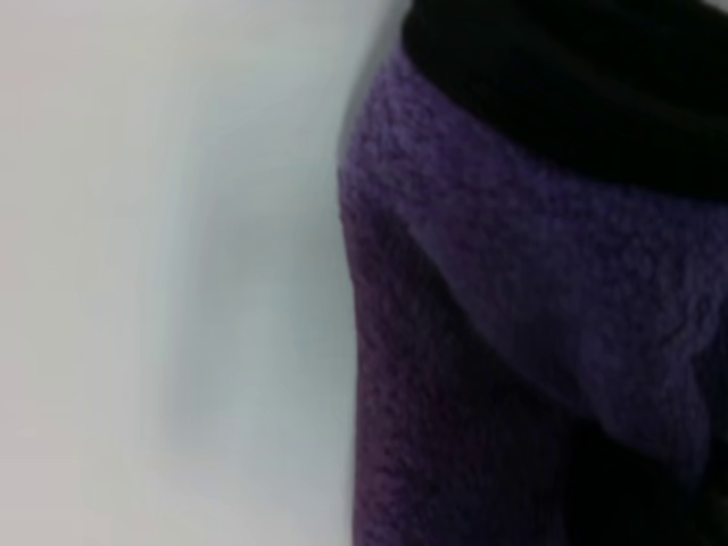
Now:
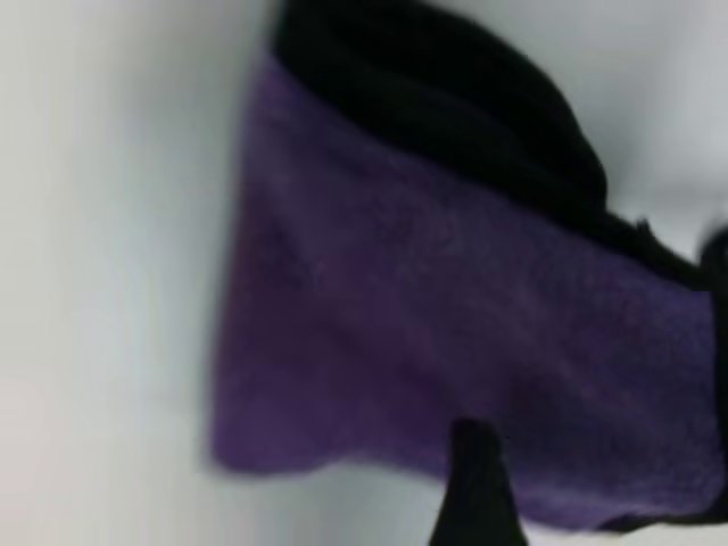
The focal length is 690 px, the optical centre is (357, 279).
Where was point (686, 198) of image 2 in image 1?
out of view
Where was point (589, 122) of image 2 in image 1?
out of view
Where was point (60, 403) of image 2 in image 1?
out of view
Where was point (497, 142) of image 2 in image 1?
out of view
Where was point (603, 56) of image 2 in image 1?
out of view
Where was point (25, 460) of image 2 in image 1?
out of view
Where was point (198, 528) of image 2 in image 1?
out of view
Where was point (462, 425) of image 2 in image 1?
on the gripper
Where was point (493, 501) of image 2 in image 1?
on the gripper
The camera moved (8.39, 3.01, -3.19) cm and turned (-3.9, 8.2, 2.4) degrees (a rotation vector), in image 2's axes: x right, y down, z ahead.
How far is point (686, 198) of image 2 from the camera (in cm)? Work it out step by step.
Match in image 1: out of view, so can't triangulate
Estimated depth: about 21.6 cm
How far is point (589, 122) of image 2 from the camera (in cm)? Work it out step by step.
Match in image 1: out of view, so can't triangulate
Estimated depth: about 19.2 cm
